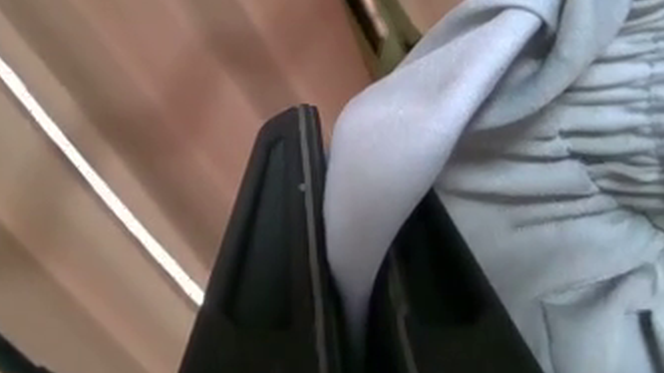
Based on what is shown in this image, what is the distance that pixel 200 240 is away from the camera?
0.74 metres

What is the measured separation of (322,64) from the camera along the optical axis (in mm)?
745

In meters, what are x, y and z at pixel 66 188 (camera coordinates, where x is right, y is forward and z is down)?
(-0.270, 0.642, 0.002)

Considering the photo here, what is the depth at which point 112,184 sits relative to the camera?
667mm

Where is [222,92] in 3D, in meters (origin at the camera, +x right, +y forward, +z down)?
(-0.118, 0.689, -0.101)

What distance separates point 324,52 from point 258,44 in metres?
0.08

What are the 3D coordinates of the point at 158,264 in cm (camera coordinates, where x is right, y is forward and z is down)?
(-19.7, 72.9, 8.9)

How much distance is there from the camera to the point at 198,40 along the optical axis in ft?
2.13

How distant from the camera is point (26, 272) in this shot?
66.1 centimetres

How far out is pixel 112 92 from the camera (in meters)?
0.63

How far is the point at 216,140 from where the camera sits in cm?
70.6

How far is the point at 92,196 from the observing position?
65.9 cm

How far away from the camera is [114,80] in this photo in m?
0.63
